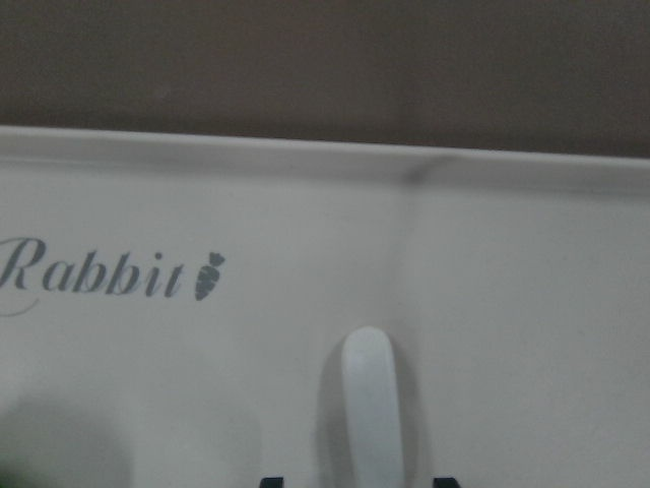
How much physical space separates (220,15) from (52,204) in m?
0.085

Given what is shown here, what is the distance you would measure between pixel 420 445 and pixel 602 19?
155 mm

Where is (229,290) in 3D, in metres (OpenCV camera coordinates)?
(-0.033, 0.015, 0.161)

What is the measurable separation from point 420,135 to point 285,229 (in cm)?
5.5

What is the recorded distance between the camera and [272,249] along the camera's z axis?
0.526 feet

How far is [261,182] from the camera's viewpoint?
0.159m

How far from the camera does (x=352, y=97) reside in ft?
0.518

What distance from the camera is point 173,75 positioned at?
15.8 cm

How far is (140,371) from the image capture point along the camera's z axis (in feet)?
0.536

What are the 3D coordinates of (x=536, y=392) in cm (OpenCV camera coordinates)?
(7.2, 5.0, 16.1)

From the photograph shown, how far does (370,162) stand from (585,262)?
0.080 meters

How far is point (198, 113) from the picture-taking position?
159 millimetres

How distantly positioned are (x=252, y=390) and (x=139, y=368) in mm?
40

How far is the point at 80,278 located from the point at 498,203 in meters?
0.144

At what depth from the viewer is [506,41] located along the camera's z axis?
156 millimetres

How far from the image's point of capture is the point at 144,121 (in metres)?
0.160

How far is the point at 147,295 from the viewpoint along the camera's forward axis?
0.531 ft

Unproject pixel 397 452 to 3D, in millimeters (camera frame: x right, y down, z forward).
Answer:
(25, 71, 163)
